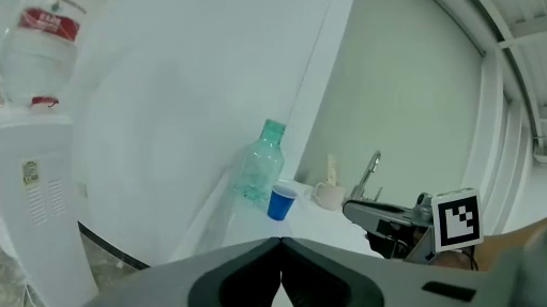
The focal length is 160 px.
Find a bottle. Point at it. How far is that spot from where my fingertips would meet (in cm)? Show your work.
Where the fingertips would meet: pixel (289, 233), depth: about 11.0 cm
Bottle: pixel (262, 163), depth: about 45.0 cm
Ahead = object depth - fingertip depth = 45.0 - 11.0 = 34.0 cm
Right of the fingertips: about -5.3 cm
Down from the fingertips: about -4.3 cm
Total distance = sqrt(ahead^2 + right^2 + down^2) = sqrt(34.0^2 + (-5.3)^2 + (-4.3)^2) = 34.7 cm
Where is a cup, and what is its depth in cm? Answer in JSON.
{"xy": [282, 199], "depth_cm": 38.8}
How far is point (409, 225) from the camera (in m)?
0.157
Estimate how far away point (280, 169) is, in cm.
48.5
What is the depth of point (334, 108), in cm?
75.4
